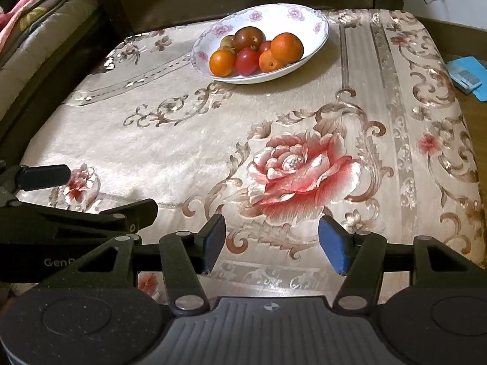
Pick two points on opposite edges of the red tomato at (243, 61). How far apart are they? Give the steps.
Physical size ≈ 2.7 cm
Edges: (235, 61), (258, 62)
Size in pixels = sqrt((258 - 235)^2 + (62 - 61)^2) = 23 px
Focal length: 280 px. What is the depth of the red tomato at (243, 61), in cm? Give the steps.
Depth = focal length * physical size / size in pixels = 280 * 2.7 / 23 = 32.9 cm
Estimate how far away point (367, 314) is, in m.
0.052
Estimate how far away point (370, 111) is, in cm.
26.8
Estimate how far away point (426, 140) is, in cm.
23.3
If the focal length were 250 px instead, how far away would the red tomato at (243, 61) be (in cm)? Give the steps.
Depth = focal length * physical size / size in pixels = 250 * 2.7 / 23 = 29.3 cm
